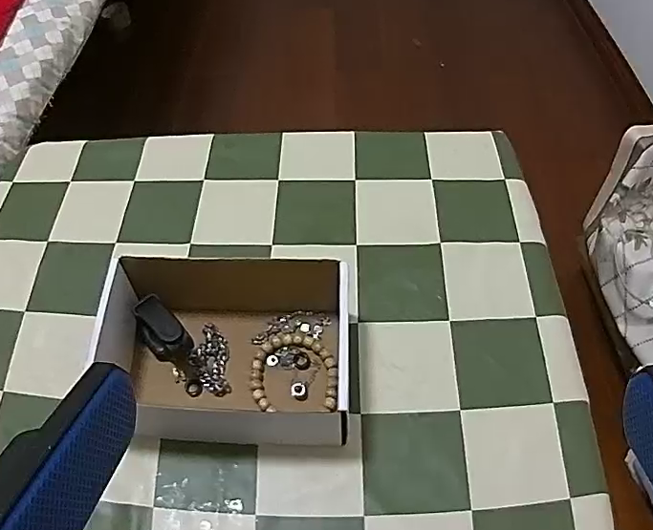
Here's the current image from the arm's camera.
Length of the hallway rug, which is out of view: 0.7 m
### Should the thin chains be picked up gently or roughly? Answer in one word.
Gently

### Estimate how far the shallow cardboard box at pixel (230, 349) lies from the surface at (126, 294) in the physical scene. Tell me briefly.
Best guess: 95 mm.

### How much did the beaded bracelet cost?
Can't tell from the photo.

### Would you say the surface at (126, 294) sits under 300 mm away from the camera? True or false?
False.

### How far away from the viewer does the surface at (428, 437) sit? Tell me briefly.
I'd say 428 mm.

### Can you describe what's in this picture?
An open box holding a beaded bracelet, some chain-like jewelry and a black object sits on a green and white checkered surface, with parts of a blue and black gripper at the edges.

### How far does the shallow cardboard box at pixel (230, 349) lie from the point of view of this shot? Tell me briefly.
Roughly 474 mm.

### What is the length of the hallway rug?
The hallway rug is 0.7 m long.

